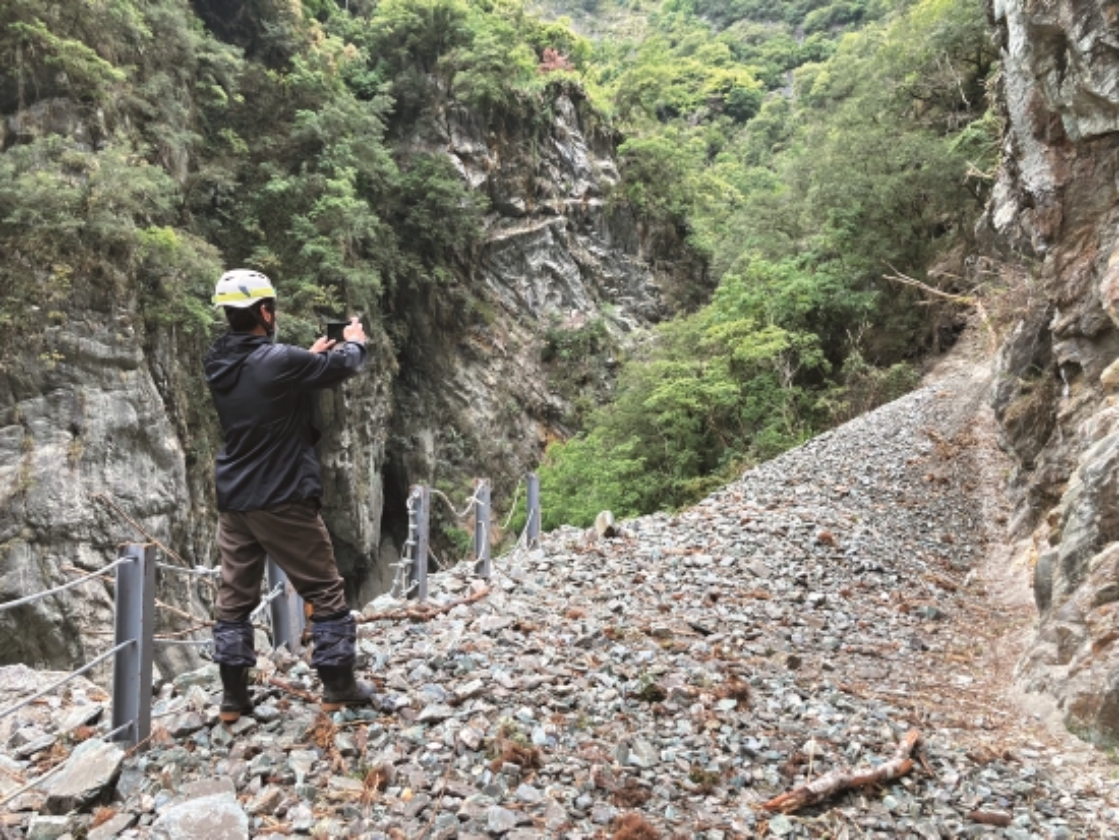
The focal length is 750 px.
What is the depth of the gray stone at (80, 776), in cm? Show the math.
Opposite edges: (112, 742), (56, 814)
True size ≈ 34.7 cm
Apparent size = √((112 - 56)² + (814 - 742)²) = 91 px
Distance = focal length × true size / apparent size = 750 × 34.7 / 91 = 286.0 cm
